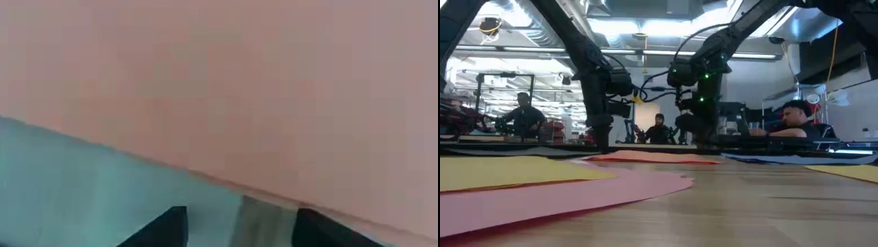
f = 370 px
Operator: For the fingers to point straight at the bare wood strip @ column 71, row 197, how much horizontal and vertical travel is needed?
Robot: Left 5.1 centimeters, up 0.8 centimeters.
